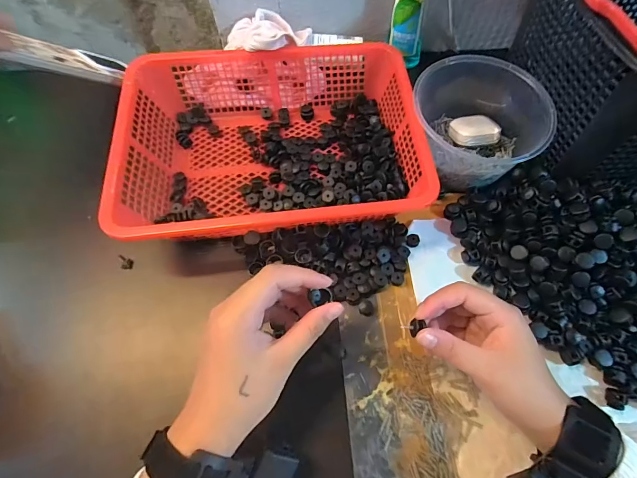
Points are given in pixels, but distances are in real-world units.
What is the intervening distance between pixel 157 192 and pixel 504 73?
0.400 metres

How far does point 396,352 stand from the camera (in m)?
0.340

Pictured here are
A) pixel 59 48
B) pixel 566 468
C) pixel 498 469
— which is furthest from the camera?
pixel 59 48

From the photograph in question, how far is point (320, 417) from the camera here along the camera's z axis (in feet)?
1.061

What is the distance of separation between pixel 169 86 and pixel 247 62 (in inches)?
3.71

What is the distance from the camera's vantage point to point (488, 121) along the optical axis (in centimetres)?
41.3

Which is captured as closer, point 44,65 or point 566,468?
point 566,468

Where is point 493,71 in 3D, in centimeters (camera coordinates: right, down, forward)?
(20.0, -19.1, 40.1)

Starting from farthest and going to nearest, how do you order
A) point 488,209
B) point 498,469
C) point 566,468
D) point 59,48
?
1. point 59,48
2. point 488,209
3. point 498,469
4. point 566,468

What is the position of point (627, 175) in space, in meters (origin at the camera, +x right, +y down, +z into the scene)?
(0.324, -0.067, 0.354)

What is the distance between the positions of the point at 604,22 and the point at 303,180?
301 millimetres

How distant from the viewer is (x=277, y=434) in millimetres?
315

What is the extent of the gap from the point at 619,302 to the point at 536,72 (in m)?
0.251

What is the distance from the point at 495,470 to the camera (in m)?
0.292

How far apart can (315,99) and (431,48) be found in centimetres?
21.2

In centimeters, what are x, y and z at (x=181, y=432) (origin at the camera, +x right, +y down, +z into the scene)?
(-8.9, 12.7, 25.4)

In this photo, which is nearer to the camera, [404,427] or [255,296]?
[255,296]

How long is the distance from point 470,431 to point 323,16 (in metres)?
0.503

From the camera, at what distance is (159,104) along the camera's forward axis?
0.449 m

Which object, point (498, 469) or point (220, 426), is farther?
point (498, 469)

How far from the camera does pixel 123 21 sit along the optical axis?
59.7 cm

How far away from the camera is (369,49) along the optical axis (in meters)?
0.428

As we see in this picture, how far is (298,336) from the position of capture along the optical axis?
261 millimetres
